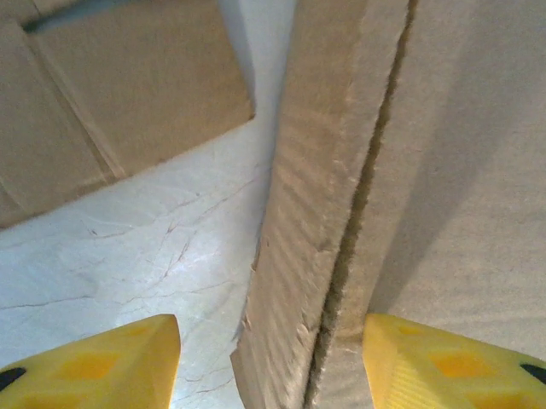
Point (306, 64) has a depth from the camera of 0.093 m.
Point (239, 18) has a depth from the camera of 0.101 m.
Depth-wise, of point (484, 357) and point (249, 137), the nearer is point (484, 357).
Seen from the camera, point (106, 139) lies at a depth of 0.101 m.
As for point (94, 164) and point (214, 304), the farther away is point (214, 304).
